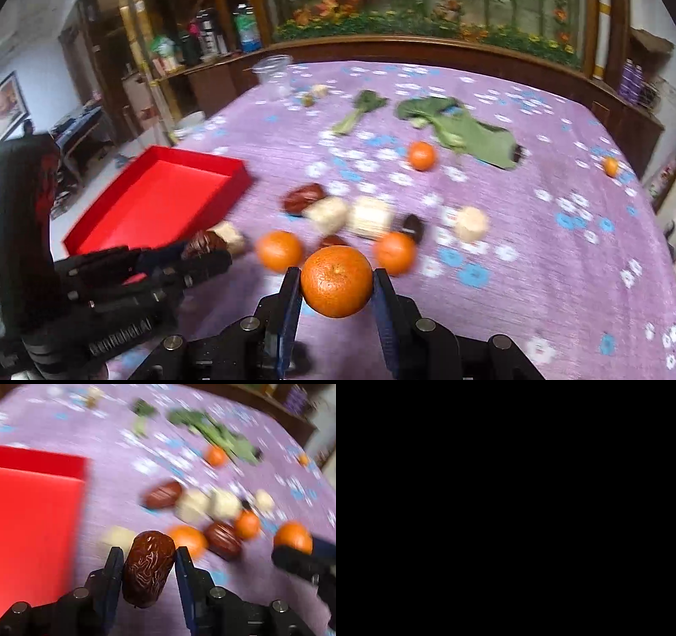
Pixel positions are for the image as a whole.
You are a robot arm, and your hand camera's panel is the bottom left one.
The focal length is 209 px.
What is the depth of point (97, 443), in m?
0.296
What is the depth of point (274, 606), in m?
0.063
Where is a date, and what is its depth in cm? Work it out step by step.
Position in the image: (147, 569)
Edge pixels: (125, 561), (167, 576)
Apparent size = sqrt((167 - 125)**2 + (576 - 561)**2) = 45 px
Physical size ~ 2.5 cm
Distance from the camera = focal length * physical size / apparent size = 209 * 2.5 / 45 = 11.6 cm
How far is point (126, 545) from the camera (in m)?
0.162
